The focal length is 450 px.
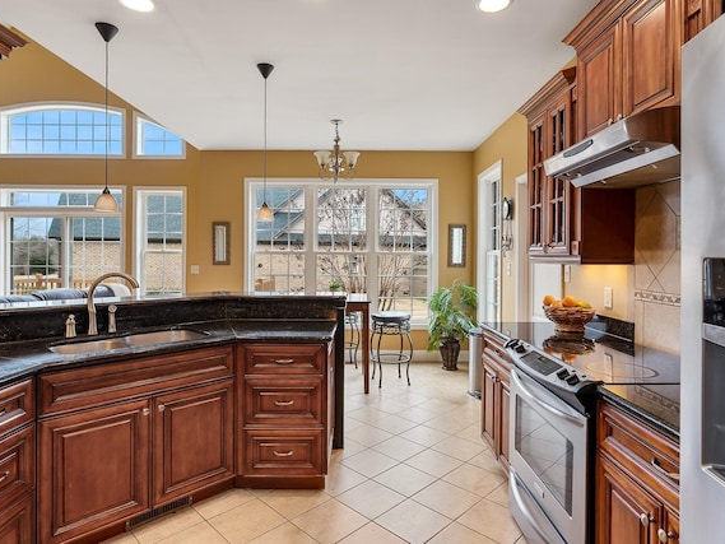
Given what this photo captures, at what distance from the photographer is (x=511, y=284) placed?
4366 mm

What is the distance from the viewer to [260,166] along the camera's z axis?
5.79 m

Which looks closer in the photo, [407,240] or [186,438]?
[186,438]

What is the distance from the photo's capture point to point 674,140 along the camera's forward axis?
64.4 inches

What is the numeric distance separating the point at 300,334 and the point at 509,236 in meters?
2.65

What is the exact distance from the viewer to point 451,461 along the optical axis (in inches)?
118

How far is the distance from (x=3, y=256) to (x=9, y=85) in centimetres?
235

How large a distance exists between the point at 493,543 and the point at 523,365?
86 centimetres

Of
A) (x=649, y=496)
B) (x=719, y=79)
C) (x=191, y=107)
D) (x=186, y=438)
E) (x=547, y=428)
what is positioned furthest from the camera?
(x=191, y=107)

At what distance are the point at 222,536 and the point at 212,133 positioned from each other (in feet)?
13.5

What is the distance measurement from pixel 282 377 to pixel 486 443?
57.7 inches

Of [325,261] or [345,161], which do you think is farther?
[325,261]

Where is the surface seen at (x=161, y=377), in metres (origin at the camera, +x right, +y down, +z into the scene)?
(-0.99, 0.52, 2.18)

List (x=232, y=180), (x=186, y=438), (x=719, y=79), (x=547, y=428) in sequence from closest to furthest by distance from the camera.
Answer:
(x=719, y=79)
(x=547, y=428)
(x=186, y=438)
(x=232, y=180)

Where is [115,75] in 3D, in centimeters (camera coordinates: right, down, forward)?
(-188, -149, 335)

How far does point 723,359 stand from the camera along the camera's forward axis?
3.21 feet

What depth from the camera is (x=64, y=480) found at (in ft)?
6.19

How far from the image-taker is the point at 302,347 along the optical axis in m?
2.50

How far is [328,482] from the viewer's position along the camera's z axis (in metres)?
2.68

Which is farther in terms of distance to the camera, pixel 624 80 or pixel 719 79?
pixel 624 80

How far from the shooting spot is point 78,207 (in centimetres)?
600

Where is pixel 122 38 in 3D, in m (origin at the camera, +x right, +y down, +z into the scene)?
(-1.51, -1.47, 2.78)

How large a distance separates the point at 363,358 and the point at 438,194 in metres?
2.52
